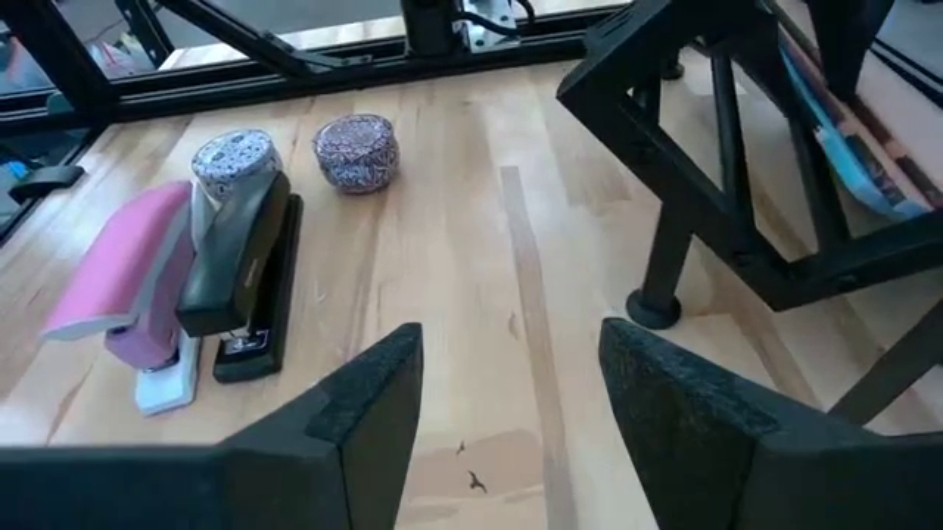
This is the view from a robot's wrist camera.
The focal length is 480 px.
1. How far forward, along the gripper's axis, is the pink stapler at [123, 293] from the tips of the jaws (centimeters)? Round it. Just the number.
11
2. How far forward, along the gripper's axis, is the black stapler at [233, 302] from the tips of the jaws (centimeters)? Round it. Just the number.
12
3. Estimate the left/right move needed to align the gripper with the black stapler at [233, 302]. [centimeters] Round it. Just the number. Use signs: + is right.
-13
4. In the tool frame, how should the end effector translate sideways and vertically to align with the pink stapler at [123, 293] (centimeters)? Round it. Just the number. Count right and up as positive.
(-18, -4)
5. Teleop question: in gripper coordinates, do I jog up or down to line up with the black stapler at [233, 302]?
down
